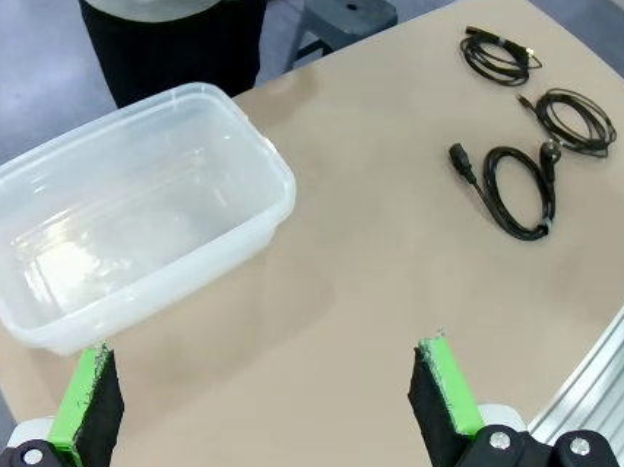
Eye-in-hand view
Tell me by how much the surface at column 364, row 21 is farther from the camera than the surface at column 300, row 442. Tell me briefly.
by 112.8 centimetres

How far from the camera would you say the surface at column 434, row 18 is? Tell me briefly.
93.6 centimetres.

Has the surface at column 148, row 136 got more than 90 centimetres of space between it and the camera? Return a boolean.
False

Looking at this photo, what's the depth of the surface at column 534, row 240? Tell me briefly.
It's about 70.0 centimetres away.

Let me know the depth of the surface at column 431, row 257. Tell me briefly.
Approximately 66.3 centimetres.

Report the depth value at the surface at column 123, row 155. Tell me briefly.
Approximately 60.7 centimetres.

